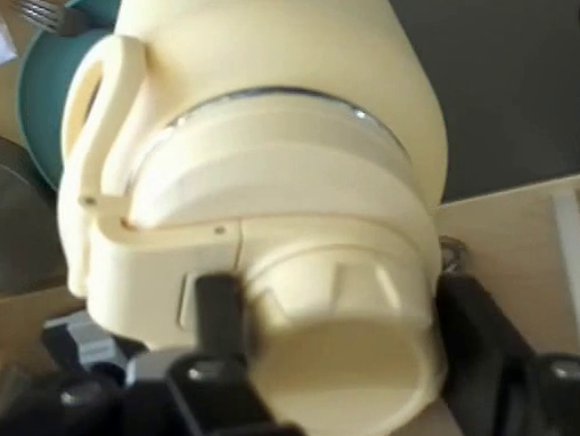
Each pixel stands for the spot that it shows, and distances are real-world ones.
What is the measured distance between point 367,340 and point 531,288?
608 mm

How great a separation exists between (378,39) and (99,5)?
44.4cm

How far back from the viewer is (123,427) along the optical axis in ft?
0.383

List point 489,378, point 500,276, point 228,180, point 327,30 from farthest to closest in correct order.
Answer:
point 500,276, point 327,30, point 228,180, point 489,378

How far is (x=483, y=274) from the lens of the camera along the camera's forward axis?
73.5cm

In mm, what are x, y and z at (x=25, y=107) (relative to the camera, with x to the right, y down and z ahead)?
(-213, -89, 655)

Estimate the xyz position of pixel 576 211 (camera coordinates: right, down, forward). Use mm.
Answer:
(207, -4, 646)

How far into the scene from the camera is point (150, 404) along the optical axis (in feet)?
0.401

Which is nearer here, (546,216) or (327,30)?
(327,30)

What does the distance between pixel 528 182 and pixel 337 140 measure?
526 mm

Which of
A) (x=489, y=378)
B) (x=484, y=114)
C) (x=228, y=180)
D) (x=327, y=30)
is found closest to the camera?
(x=489, y=378)

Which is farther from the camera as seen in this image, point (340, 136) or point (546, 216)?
point (546, 216)

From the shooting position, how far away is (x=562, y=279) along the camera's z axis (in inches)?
28.66

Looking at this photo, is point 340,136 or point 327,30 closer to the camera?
point 340,136

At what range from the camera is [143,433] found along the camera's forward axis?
11.6 centimetres

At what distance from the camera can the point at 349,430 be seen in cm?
17.7

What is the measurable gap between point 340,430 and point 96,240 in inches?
2.54

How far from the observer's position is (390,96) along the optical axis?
0.196m

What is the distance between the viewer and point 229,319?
144 millimetres

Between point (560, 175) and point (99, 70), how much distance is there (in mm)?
528

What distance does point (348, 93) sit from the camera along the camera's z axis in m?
0.191

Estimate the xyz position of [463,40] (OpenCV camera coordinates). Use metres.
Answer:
(0.116, -0.121, 0.597)
